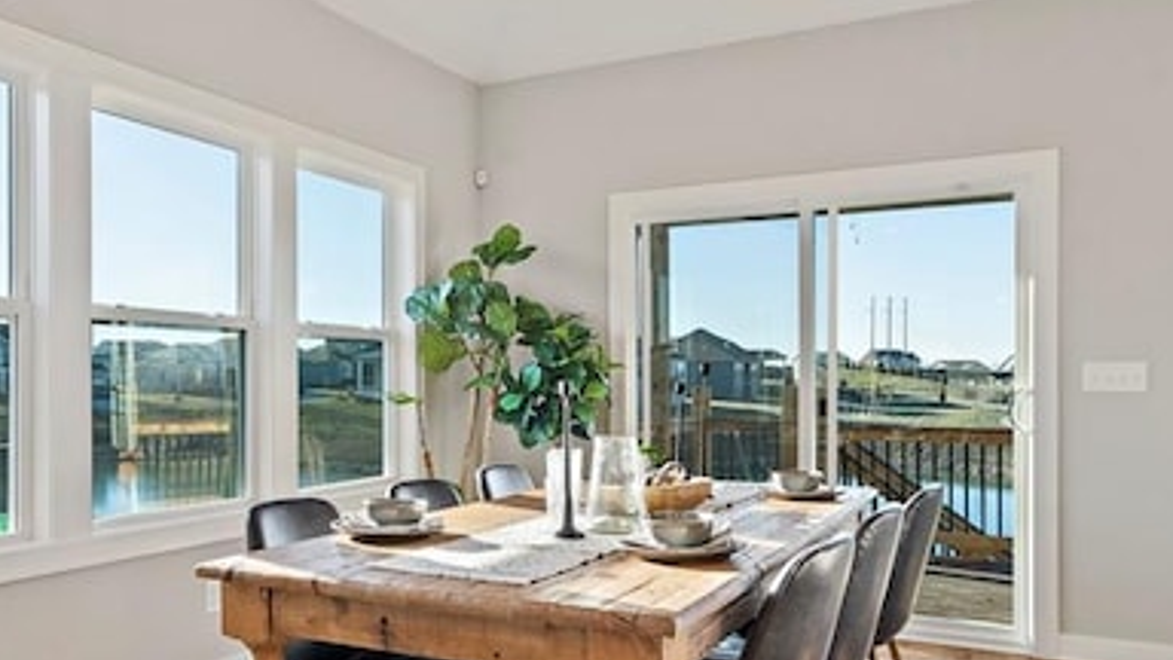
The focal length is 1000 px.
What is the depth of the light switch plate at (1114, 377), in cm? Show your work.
Endpoints: (1080, 377), (1149, 377)
Real span: about 28.6 cm
Span in pixels = 1149 - 1080 = 69 px
Depth = focal length * real span / span in pixels = 1000 * 28.6 / 69 = 414.5 cm
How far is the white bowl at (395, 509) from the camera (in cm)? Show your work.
Endpoints: (365, 511), (426, 511)
Real span: about 14.9 cm
Span in pixels = 426 - 365 = 61 px
Depth = focal length * real span / span in pixels = 1000 * 14.9 / 61 = 244.3 cm
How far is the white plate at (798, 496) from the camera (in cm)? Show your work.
Endpoints: (767, 493), (838, 493)
Real span: about 22.7 cm
Span in pixels = 838 - 767 = 71 px
Depth = focal length * real span / span in pixels = 1000 * 22.7 / 71 = 319.7 cm
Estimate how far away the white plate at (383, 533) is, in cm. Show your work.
Endpoints: (336, 529), (445, 530)
Real span: about 25.8 cm
Span in pixels = sqrt((445 - 336)^2 + (530 - 529)^2) = 109 px
Depth = focal length * real span / span in pixels = 1000 * 25.8 / 109 = 236.7 cm
